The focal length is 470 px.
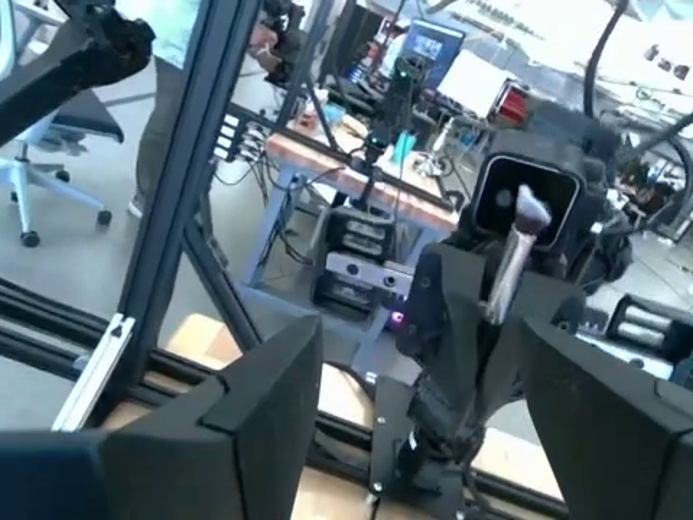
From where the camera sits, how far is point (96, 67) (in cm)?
51.4

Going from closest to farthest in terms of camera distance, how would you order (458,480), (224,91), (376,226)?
(376,226) → (224,91) → (458,480)

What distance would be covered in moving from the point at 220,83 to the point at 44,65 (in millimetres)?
230

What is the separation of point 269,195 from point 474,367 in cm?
163.4

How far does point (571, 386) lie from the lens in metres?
0.08

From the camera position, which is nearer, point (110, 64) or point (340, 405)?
point (110, 64)

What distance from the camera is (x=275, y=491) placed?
0.245 feet

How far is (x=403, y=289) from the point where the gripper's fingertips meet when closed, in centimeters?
12.9

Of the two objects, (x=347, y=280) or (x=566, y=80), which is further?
(x=566, y=80)

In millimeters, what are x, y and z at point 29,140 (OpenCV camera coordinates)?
(-1174, -444, 1824)

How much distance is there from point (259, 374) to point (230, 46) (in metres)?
0.37

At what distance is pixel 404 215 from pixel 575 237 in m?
1.49

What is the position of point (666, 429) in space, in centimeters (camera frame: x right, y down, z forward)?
(4.1, 2.2, 5.7)

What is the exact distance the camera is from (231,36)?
1.239ft

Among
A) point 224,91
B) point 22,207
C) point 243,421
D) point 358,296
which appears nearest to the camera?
point 243,421

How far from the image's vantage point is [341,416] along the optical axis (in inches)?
25.15

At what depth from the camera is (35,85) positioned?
1.609ft

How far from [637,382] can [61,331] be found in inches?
24.42

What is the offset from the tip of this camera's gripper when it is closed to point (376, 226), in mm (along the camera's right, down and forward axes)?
(-3, -35, 134)

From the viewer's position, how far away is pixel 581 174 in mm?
206

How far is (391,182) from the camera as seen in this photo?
1795mm

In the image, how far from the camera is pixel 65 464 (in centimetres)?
3.5

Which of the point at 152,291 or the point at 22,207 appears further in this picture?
the point at 22,207

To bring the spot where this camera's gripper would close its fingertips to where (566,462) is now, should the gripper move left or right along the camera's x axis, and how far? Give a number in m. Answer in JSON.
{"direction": "right", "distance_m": 0.021}

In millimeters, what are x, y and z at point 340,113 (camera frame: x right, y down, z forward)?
(-28, -747, 2391)

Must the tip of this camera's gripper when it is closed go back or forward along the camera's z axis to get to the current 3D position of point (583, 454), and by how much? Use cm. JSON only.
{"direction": "back", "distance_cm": 3.2}

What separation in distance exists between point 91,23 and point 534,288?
0.52 metres
